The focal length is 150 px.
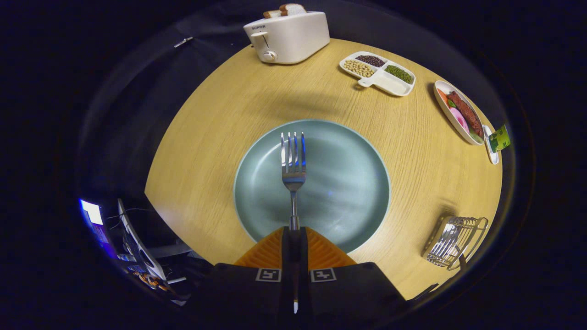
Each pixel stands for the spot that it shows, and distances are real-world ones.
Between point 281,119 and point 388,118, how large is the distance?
0.18m

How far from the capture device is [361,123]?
21.0 centimetres

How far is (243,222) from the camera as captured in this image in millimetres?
181

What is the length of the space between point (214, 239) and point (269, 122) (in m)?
0.25

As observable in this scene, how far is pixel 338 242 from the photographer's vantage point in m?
0.17

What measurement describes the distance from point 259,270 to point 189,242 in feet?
0.90

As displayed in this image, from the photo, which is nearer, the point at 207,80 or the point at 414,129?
the point at 414,129

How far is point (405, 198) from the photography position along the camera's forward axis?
0.18 metres

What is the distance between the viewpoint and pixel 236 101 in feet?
0.86

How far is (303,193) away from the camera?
0.20m

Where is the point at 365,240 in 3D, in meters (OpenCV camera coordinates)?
(0.082, 0.096, 0.151)

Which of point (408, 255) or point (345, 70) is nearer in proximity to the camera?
point (408, 255)

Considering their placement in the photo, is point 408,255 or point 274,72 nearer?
point 408,255

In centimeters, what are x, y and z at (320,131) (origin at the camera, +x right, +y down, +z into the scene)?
(3.2, -6.2, 19.8)

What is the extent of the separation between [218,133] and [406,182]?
331mm

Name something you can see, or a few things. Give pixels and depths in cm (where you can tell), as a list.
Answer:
- wire holder (453,241)
- plate (349,137): 18.9 cm
- fork (293,172)

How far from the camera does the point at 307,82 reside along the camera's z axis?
0.24 metres

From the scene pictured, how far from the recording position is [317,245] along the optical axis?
0.336 feet
